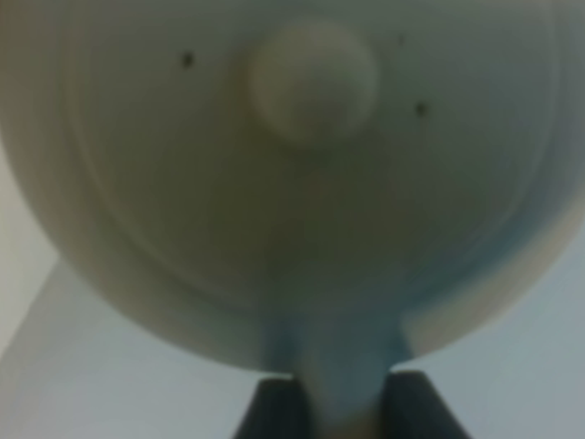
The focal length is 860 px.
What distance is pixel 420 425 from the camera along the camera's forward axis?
0.098m

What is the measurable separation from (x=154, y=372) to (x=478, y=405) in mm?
159

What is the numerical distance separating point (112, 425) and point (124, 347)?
1.78 inches

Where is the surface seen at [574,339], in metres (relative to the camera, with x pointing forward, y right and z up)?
(0.345, 0.112, -0.047)

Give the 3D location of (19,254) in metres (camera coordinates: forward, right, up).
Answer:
(0.376, -0.118, -0.015)

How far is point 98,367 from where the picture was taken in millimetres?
443

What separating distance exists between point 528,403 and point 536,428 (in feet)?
0.036

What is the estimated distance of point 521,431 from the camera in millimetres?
369

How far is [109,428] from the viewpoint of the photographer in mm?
451

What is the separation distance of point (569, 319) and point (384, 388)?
25.4cm

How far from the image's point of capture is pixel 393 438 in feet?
0.330

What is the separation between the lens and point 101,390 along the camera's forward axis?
0.446 metres

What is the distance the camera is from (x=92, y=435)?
45.6 centimetres

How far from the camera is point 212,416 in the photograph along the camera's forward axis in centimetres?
42.7

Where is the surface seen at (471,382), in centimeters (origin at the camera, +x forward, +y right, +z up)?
(37.3, 7.7, -7.0)

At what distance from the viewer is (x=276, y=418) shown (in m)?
0.102

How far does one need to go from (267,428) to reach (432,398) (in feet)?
0.070
